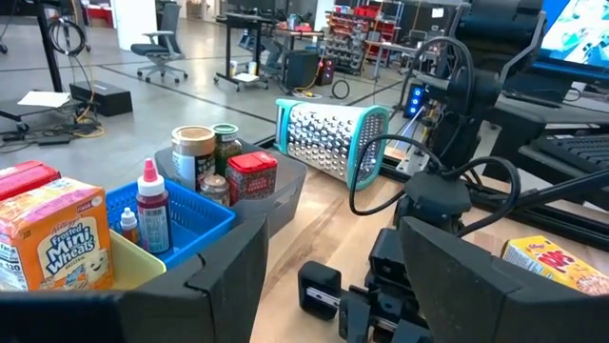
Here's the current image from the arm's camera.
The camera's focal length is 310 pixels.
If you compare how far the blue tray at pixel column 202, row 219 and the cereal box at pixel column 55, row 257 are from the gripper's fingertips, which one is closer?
the cereal box
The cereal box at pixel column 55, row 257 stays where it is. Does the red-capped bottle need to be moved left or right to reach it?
left
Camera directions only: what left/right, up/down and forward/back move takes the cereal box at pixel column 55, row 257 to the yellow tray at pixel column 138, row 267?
4.4 centimetres to the right / 2.2 centimetres down / 4.7 centimetres forward
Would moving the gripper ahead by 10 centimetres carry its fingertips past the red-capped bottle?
no
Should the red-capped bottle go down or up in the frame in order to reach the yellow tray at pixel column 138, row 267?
down
